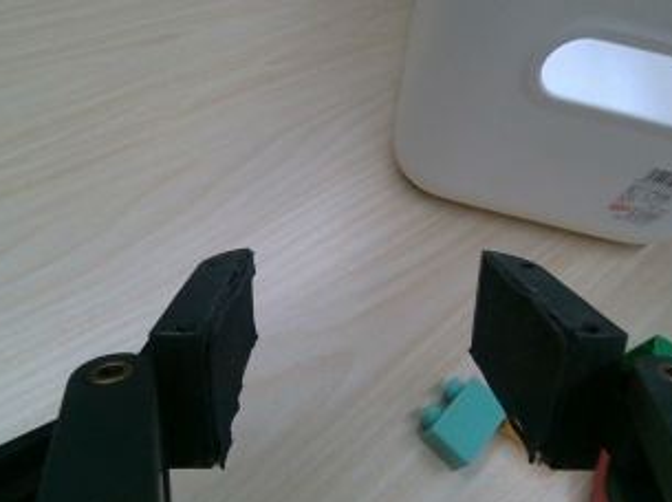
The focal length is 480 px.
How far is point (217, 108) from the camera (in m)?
0.290
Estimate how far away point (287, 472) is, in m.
0.186
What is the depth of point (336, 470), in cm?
18.8
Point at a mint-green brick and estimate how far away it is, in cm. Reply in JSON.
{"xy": [461, 423], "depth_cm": 18.9}
